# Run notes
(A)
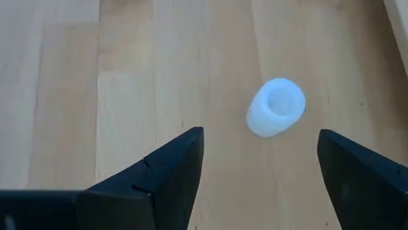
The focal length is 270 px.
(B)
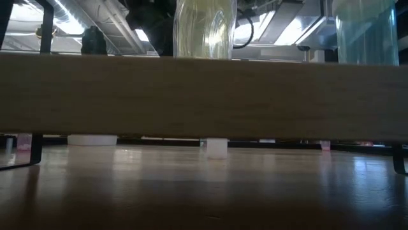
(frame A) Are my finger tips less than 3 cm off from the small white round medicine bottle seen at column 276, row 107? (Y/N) N.
